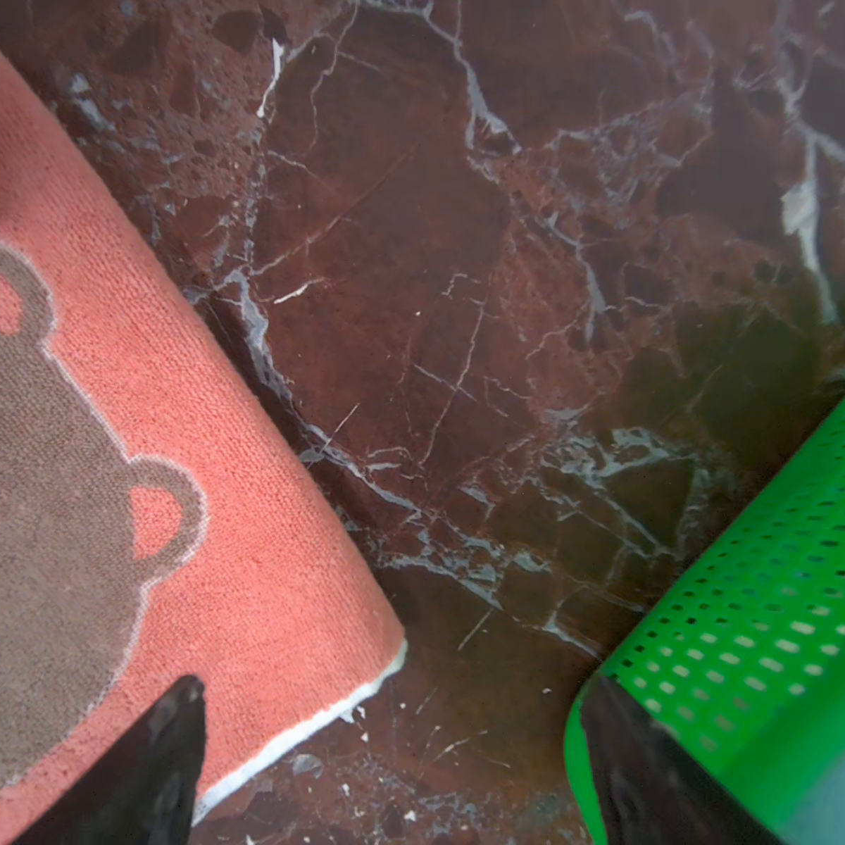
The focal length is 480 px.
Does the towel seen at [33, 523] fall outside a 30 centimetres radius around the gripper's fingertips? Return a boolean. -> False
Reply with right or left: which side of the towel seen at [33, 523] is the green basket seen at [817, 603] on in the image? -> Right
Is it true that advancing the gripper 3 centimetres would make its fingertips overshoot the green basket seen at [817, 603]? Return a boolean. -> False
